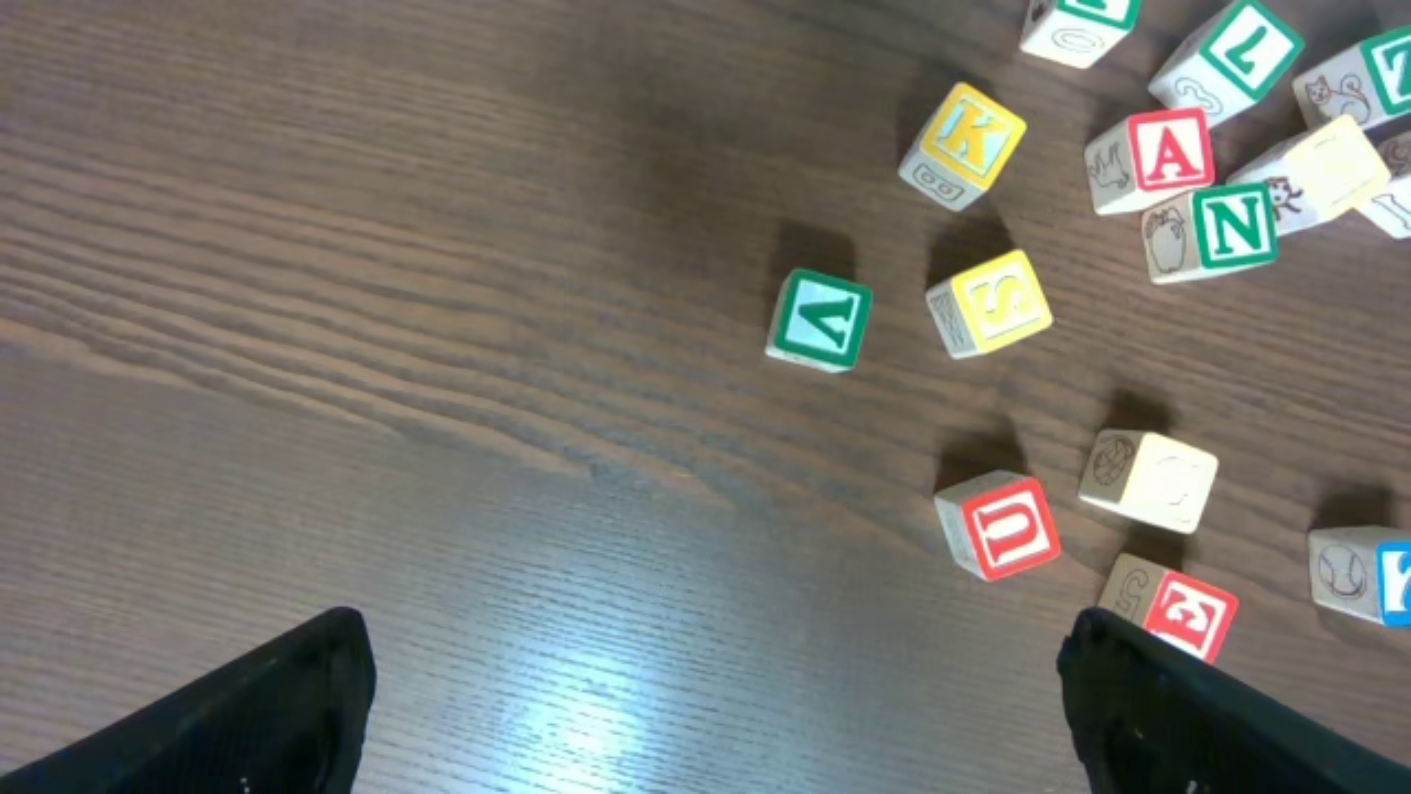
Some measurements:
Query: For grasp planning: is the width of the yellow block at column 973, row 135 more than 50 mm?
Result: no
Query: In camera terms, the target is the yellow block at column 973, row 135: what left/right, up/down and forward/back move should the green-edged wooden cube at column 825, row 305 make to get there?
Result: right: 55 mm, up: 63 mm and forward: 3 mm
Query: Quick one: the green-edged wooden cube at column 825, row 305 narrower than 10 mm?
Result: no
